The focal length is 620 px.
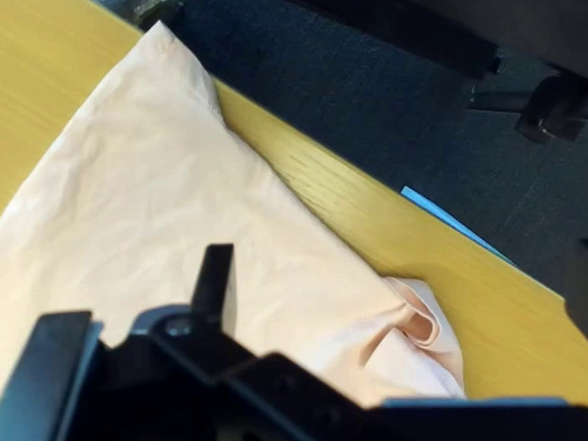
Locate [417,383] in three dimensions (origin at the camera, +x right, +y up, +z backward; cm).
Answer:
(8.0, -10.6, -40.3)

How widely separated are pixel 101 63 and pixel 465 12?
0.22 metres

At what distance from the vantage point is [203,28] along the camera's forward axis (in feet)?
3.77

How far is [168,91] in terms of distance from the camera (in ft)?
1.24

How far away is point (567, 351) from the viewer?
0.44m

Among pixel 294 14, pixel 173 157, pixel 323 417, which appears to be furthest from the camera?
pixel 294 14

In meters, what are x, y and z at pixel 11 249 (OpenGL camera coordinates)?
(-0.184, -0.019, -0.402)

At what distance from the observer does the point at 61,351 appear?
0.343ft

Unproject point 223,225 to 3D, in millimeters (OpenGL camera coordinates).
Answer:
(-46, -3, -404)

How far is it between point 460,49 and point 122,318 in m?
0.92

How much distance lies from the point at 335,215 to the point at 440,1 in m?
0.15

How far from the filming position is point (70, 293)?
0.41 meters

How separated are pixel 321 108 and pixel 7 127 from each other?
0.85 m

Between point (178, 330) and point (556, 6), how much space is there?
0.30 metres

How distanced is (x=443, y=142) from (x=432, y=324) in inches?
33.46

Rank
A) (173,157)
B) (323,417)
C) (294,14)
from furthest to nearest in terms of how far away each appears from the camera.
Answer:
1. (294,14)
2. (173,157)
3. (323,417)

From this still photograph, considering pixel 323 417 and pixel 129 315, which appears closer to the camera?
pixel 323 417

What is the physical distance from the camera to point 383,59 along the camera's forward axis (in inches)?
46.31

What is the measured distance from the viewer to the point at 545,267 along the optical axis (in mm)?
1279

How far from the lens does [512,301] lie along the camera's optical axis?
0.43 metres

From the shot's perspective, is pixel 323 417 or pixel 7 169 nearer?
pixel 323 417

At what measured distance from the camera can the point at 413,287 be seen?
408 millimetres

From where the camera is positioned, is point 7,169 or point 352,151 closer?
point 7,169
